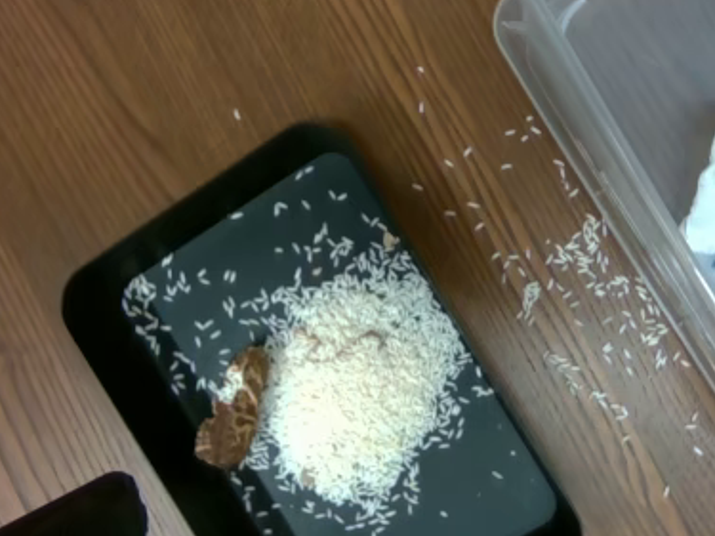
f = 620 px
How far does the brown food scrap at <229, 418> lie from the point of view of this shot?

0.359 m

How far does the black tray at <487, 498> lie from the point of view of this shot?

0.348 m

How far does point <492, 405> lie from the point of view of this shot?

0.344 m

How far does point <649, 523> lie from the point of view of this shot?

0.328 m

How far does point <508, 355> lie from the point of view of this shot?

0.343 m

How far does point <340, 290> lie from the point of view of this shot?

0.361 m

